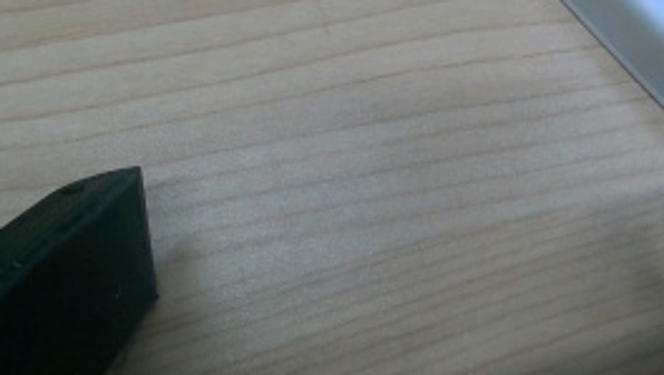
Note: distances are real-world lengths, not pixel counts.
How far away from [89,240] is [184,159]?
0.126ft

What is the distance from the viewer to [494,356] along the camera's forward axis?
0.092m

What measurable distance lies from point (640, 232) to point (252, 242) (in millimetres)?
72

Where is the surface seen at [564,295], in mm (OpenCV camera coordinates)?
(41, 19, 95)

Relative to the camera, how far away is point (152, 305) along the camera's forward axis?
0.098 meters

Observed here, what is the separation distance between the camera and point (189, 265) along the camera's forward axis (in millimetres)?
102

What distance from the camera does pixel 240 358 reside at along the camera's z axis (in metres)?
0.094

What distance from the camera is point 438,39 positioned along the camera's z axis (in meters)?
0.118

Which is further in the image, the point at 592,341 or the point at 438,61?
the point at 438,61

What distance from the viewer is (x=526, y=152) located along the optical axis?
0.106 meters

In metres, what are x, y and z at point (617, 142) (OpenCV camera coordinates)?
(0.058, -0.009, 0.106)

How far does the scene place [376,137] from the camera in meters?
0.109

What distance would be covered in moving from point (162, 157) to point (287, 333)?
43 millimetres

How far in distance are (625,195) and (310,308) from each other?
0.063 m

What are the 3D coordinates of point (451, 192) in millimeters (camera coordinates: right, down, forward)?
(23, 1, 104)

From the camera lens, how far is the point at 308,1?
12.4 cm

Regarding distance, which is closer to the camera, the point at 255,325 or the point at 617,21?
the point at 255,325

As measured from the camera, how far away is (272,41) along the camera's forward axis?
120 mm

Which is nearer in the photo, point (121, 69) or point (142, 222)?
point (142, 222)

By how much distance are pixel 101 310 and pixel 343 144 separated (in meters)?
0.053
